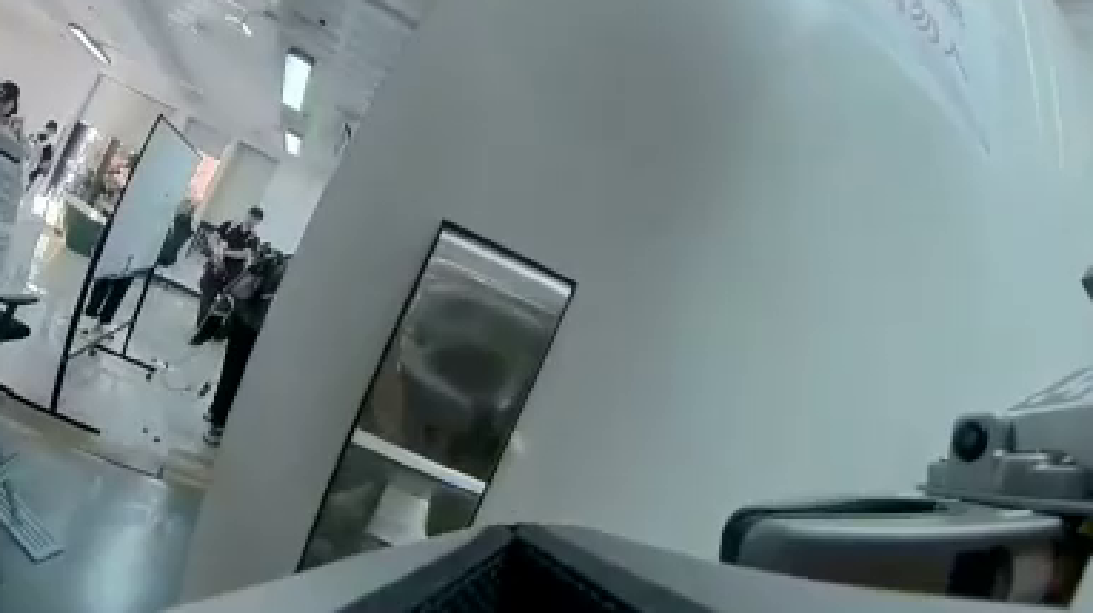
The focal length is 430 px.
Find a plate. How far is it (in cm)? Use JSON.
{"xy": [438, 394], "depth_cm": 15.6}
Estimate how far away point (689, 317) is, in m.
0.178
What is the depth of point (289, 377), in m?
0.150
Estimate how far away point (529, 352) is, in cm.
16.2
